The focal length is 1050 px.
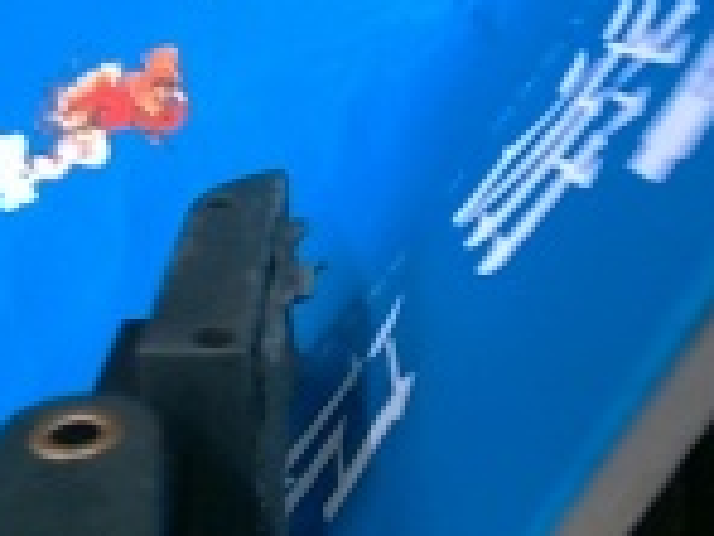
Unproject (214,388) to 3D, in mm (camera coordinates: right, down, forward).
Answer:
(-10, 8, 74)

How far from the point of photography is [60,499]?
0.207 feet

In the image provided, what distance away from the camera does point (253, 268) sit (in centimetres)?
8.6

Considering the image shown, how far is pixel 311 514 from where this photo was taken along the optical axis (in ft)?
0.30

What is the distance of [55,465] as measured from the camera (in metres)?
0.07

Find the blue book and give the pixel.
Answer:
(127,185)

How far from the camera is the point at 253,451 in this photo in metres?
0.07

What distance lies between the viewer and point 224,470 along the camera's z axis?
2.96 inches

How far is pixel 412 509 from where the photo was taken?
78 millimetres

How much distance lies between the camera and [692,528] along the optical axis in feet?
0.26

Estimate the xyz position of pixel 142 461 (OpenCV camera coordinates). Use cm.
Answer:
(-1.3, 1.2, 6.6)
